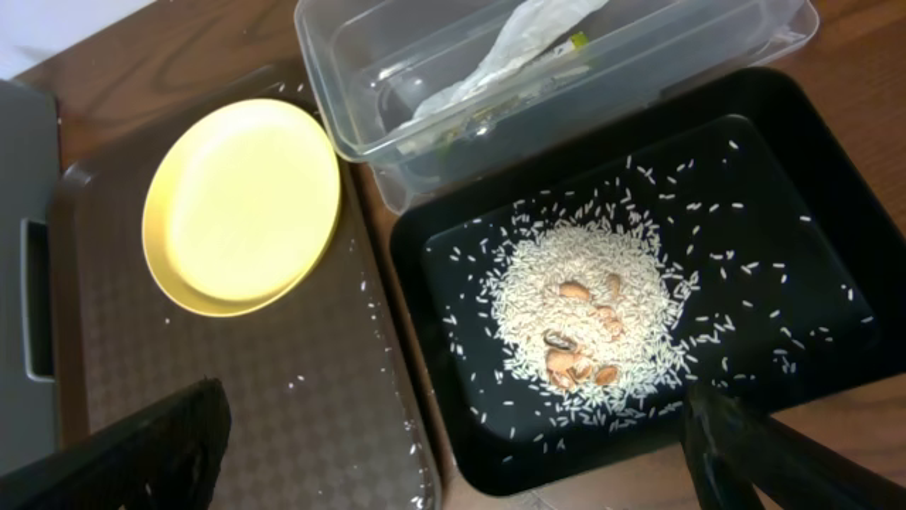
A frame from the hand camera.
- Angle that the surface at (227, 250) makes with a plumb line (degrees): 89
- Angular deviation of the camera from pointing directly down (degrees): 19
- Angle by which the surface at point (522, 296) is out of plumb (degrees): 89
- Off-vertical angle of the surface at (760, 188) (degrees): 89
